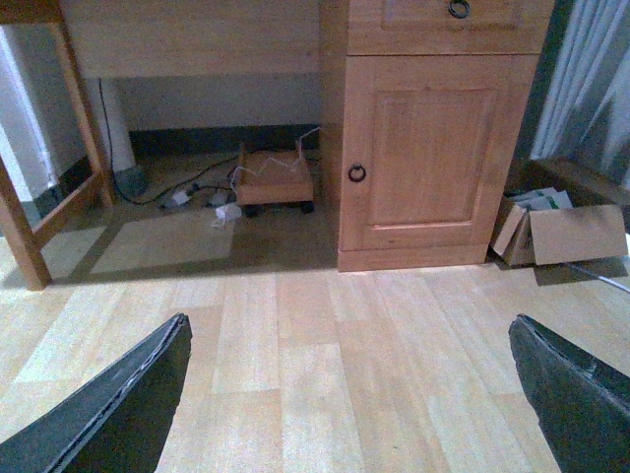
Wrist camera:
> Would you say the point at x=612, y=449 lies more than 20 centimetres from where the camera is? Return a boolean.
false
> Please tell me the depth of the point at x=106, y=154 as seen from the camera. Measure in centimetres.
I'd say 128.7 centimetres.
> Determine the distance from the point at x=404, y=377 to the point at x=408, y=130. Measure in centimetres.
Roughly 52.1 centimetres in a straight line.
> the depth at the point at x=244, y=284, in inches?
Approximately 40.2 inches.
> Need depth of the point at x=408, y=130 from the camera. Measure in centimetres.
86.4 centimetres from the camera.
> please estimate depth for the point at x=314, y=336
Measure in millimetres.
860 millimetres or so.
